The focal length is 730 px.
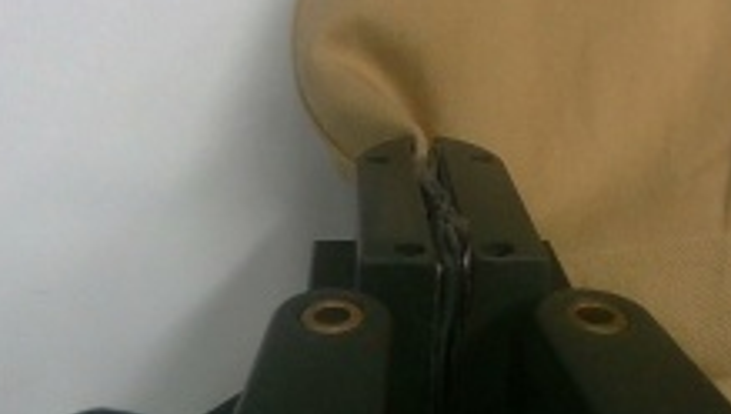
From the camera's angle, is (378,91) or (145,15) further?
(145,15)

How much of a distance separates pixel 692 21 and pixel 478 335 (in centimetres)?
11.8

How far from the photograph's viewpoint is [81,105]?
15.1 cm

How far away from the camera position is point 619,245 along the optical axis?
0.458 feet

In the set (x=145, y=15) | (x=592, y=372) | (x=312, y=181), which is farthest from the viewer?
(x=145, y=15)

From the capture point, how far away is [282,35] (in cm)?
15.6

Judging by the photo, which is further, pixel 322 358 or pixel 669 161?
pixel 669 161

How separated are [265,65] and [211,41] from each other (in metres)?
0.014

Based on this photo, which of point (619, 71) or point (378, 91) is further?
point (619, 71)

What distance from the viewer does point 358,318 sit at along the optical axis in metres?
0.075

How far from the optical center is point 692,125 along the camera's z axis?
0.156 m

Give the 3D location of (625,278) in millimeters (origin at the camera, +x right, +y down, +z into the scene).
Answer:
(48, 13, 135)

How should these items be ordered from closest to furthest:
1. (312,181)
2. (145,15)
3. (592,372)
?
(592,372), (312,181), (145,15)

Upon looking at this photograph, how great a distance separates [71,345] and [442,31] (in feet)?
0.312

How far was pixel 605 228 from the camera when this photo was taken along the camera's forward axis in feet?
0.463

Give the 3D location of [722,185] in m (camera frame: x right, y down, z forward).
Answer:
(0.073, -0.005, 0.150)

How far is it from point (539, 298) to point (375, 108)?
0.063 meters

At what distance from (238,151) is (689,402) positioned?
0.102m

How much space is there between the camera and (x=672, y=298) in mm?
132

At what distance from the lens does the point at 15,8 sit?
161 millimetres

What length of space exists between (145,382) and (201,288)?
0.75 inches

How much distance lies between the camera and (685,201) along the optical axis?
14.7 centimetres

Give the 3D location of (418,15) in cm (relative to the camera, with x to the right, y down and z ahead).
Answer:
(1.1, -4.0, 15.0)
